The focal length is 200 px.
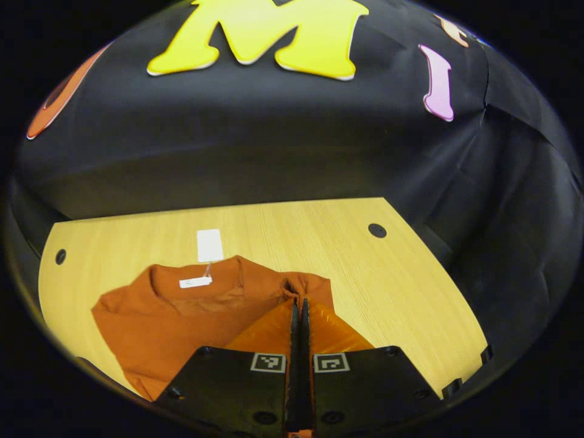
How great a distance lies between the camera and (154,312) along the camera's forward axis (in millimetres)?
171

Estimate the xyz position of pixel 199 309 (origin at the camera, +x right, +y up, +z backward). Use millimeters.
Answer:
(-116, -125, -195)

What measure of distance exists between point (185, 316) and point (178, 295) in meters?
0.034

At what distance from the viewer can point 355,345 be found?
0.073 metres

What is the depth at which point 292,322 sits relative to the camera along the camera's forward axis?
0.107 m

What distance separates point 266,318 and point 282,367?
6.1 centimetres

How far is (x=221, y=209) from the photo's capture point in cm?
34.9

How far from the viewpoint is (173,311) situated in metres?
0.182

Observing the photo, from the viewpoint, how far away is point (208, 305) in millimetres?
203

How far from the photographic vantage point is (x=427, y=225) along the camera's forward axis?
2.161 feet

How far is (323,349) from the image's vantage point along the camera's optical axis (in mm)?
74

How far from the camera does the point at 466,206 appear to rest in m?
0.524

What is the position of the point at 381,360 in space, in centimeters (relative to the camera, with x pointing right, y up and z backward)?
(3.4, -6.4, -5.1)

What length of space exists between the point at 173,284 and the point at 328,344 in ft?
0.744

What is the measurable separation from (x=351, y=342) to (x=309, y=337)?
2.3cm

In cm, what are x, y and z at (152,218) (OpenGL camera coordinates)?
(-26.7, 0.3, -30.5)
